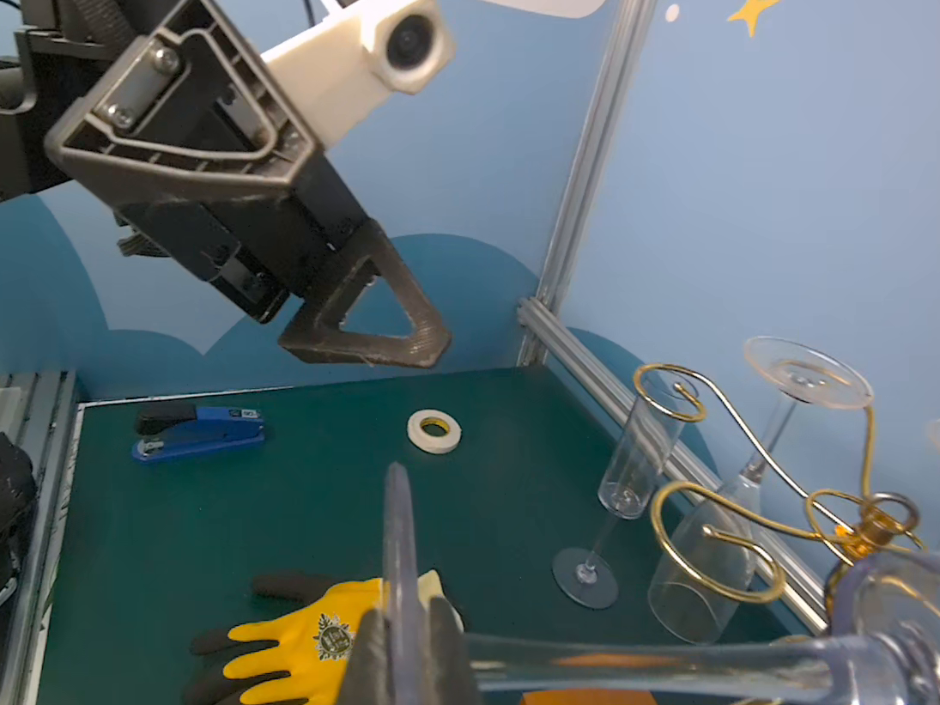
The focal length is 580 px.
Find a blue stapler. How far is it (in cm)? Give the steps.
Pixel: (178, 430)
Edges: (138, 435), (259, 415)
Size in pixels = √((259 - 138)² + (435 - 415)²) = 123 px
Actual size ≈ 14.3 cm
Distance = focal length × actual size / size in pixels = 580 × 14.3 / 123 = 67.4 cm
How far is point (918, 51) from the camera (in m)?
0.51
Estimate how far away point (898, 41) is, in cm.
52.6
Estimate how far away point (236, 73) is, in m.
0.17
